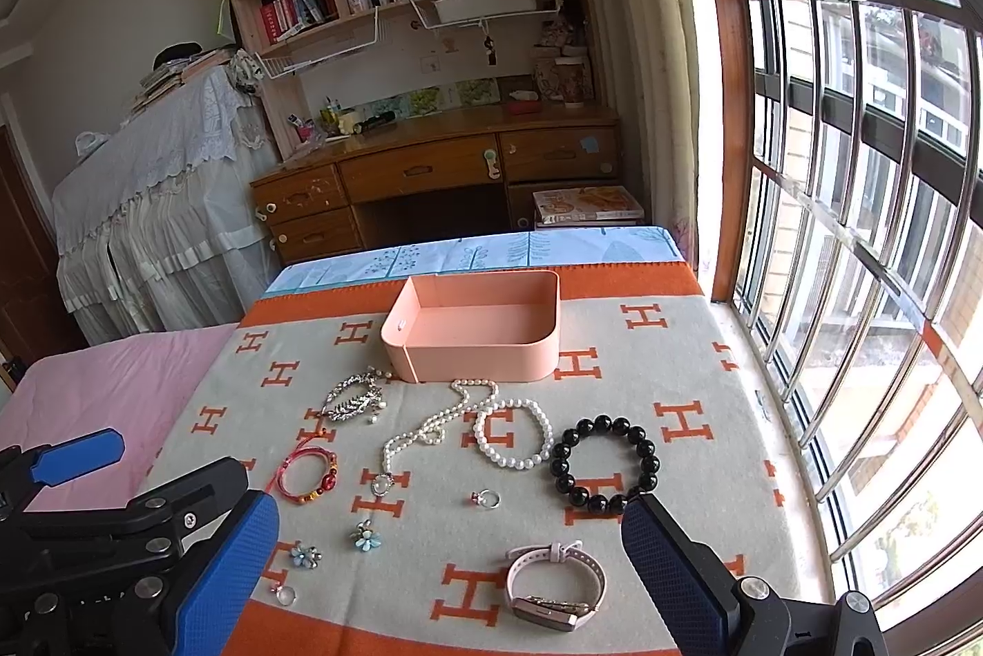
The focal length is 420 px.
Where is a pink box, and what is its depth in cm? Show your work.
Position in the image: (493, 326)
Edges: (383, 326), (559, 325)
Size in pixels = sqrt((559 - 383)**2 + (326 - 325)**2) = 176 px
True size ~ 18.7 cm
Depth = focal length * true size / size in pixels = 420 * 18.7 / 176 = 44.6 cm
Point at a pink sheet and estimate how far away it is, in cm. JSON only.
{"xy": [132, 385], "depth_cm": 83.2}
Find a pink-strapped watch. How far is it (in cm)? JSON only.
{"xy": [551, 613], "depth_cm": 23.6}
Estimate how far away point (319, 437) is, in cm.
41.1
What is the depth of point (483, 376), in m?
0.410
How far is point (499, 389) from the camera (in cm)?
40.6
